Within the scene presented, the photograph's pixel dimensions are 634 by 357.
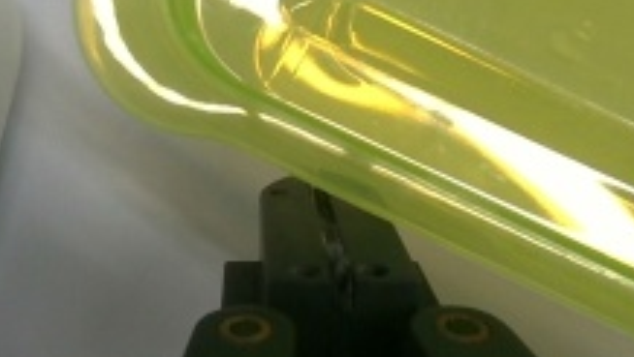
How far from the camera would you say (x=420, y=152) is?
0.122m

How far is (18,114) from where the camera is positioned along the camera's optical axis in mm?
131

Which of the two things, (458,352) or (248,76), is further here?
(248,76)

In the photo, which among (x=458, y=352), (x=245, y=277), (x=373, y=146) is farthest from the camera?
(x=373, y=146)

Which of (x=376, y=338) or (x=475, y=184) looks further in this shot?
(x=475, y=184)

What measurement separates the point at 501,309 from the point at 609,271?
25 millimetres

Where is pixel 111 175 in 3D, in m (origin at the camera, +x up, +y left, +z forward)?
(0.001, 0.044, 0.132)

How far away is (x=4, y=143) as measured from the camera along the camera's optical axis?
130 millimetres

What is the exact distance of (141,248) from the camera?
0.433ft

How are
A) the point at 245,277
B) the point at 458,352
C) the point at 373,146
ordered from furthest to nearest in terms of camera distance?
the point at 373,146 → the point at 245,277 → the point at 458,352

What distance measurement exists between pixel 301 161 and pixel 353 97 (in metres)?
0.016

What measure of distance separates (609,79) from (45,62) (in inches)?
4.85

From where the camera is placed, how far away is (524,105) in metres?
0.127

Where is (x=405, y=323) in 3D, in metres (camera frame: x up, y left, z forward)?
(-0.018, -0.011, 0.079)

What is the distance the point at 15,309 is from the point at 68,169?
0.104ft

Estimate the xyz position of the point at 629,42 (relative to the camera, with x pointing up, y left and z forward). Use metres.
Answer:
(0.030, -0.069, 0.146)

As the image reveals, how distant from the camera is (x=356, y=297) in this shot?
79mm

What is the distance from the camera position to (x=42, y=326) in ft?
0.422

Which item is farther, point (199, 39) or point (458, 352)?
point (199, 39)

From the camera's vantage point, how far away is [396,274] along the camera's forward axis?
0.081 metres

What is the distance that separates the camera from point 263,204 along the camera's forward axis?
0.341 ft

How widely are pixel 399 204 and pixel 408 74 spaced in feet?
0.083
